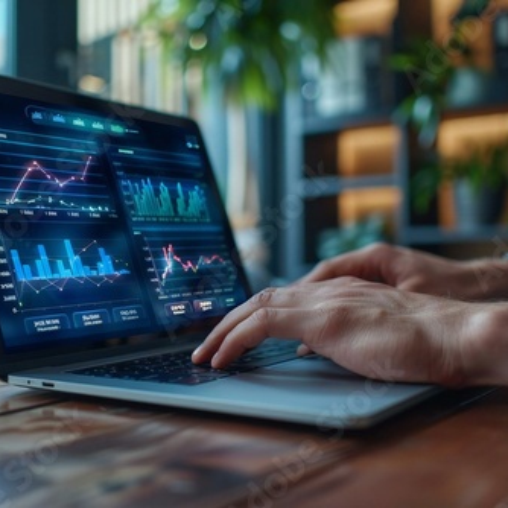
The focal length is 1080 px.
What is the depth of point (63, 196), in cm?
71.7
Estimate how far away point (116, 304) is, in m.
0.733
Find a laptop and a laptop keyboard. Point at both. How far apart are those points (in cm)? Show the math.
Laptop: pixel (113, 254), depth: about 73.9 cm
Laptop keyboard: pixel (192, 371), depth: about 63.7 cm
Offset across the image: about 9.2 cm
Depth offset = 73.9 - 63.7 = 10.2 cm
Distance = sqrt(offset across the image^2 + depth offset^2) = sqrt(9.2^2 + 10.2^2) = 13.7 cm
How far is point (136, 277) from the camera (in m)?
0.753
